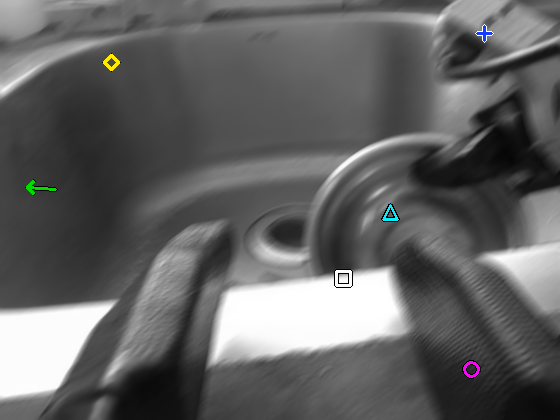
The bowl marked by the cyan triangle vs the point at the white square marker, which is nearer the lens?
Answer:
The point at the white square marker.
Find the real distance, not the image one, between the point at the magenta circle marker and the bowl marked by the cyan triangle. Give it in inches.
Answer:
Approximately 8.4 inches.
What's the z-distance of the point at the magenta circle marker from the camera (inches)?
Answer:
Approximately 2.7 inches.
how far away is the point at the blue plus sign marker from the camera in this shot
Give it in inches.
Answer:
Approximately 8.3 inches.
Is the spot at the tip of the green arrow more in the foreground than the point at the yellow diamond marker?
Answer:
Yes.
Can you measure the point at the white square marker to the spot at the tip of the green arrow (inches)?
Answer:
Approximately 10.5 inches.
